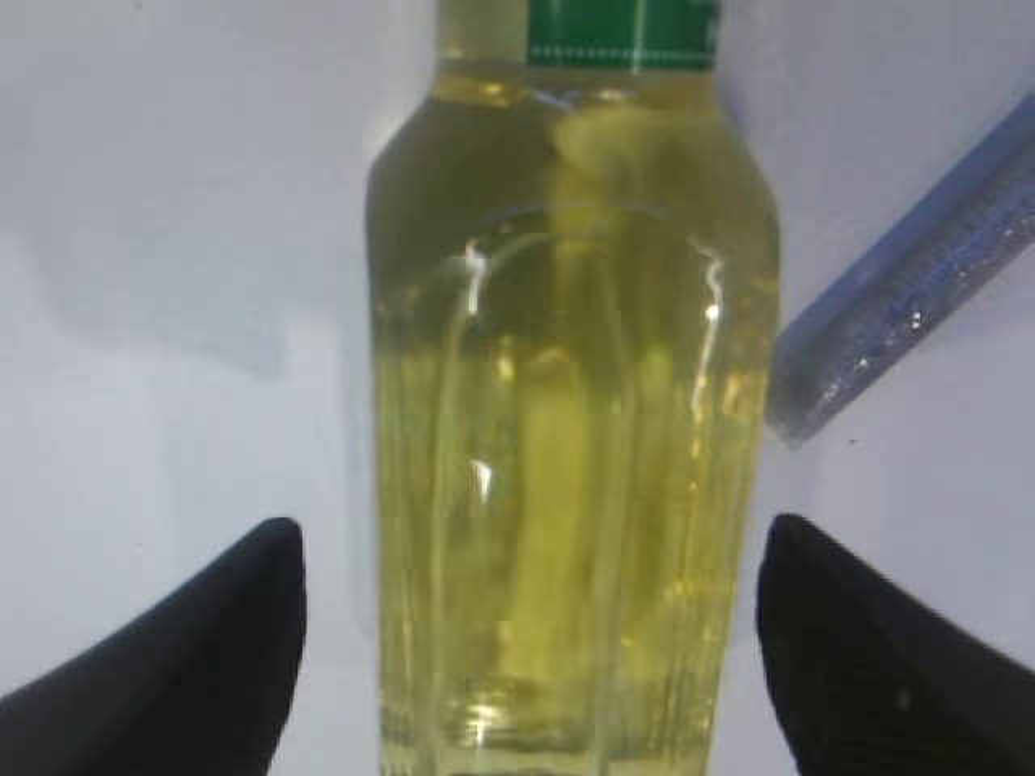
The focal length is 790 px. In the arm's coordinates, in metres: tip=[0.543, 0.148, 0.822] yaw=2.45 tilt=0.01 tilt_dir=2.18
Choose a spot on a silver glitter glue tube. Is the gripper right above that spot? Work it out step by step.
Silver glitter glue tube: at (972, 225)
Going straight down, the gripper lands at: (527, 412)
Error right in the picture ≈ 0.086 m
Error up in the picture ≈ 0.042 m
Picture right, in the arm's axes = (cos(yaw), sin(yaw)) = (cos(2.45), sin(2.45)) = (-0.770, 0.638)
Picture up, in the arm's axes = (-sin(yaw), cos(yaw)) = (-0.638, -0.770)
Move = error right × picture right + error up × picture up = 0.086 × (-0.770, 0.638) + 0.042 × (-0.638, -0.770) = (-0.093, 0.023) m
Goal = tip + move = (0.543, 0.148) + (-0.093, 0.023) = (0.450, 0.171) m
Distance to move = √((-0.093)² + 0.023²) = 0.096 m
Lined up (within 0.02 m)? 0.096 ≥ 0.02, so no
